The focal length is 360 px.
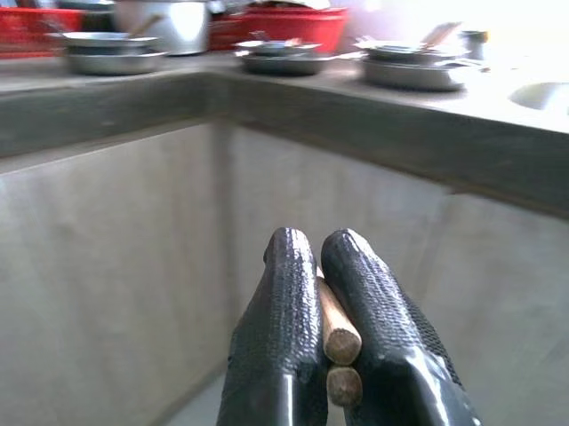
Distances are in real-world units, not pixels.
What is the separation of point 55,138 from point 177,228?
251 mm

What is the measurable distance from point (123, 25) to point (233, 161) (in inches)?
16.61

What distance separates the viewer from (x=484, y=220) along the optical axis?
43.9 cm

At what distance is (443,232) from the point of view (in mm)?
482

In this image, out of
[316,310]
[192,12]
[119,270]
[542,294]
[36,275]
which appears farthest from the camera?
[192,12]

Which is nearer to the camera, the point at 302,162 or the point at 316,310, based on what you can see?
the point at 316,310

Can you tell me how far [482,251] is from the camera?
45.6cm

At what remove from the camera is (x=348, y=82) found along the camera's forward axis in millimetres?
541

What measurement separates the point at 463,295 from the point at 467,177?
0.173 meters

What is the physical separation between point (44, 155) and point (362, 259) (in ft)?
1.648

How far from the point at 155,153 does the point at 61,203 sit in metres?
0.151

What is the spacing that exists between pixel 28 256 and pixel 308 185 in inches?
16.32

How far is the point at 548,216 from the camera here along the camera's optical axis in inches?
15.40

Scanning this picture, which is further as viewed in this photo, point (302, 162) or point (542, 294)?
point (302, 162)

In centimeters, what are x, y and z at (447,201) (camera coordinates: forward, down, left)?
(46.1, -0.8, -21.0)

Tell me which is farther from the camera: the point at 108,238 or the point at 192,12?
the point at 192,12

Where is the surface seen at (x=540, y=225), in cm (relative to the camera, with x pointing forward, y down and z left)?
(40.0, 2.0, -28.6)

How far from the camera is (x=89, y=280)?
558mm

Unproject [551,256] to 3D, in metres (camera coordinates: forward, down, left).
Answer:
(0.406, 0.056, -0.303)

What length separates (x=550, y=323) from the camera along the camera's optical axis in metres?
0.434

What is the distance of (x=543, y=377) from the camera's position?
465 mm

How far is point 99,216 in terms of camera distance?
537 millimetres

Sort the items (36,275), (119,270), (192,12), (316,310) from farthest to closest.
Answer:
(192,12), (119,270), (36,275), (316,310)
